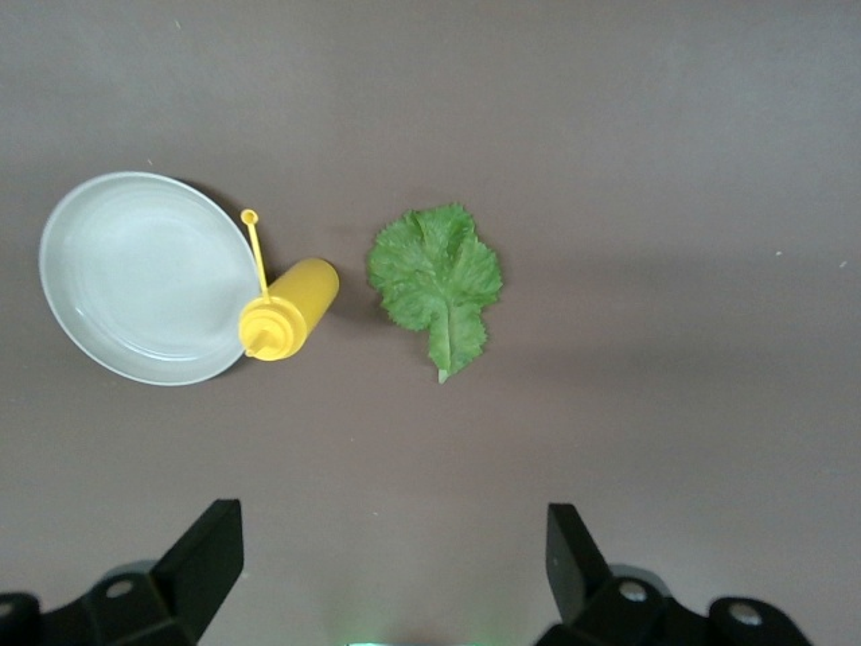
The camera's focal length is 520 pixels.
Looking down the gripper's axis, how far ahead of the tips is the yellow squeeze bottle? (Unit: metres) approx. 0.202 m
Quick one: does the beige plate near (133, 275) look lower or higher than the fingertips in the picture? higher
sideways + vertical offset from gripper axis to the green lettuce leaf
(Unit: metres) 0.019 m to the right, then 0.066 m up
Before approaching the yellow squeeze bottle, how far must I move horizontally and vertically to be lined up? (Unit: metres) 0.086 m to the left, then 0.047 m up
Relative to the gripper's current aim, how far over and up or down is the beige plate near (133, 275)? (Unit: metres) 0.267 m to the left, then 0.069 m up
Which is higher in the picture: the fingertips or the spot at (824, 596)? the fingertips
